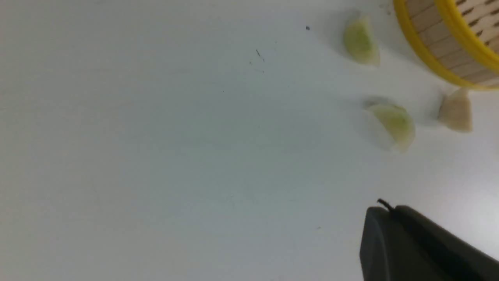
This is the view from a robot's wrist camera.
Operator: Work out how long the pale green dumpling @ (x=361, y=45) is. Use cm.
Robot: approx. 4.7 cm
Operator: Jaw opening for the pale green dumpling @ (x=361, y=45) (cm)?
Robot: approx. 3.3 cm
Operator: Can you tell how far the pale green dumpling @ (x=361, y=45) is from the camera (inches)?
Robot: approx. 14.5 in
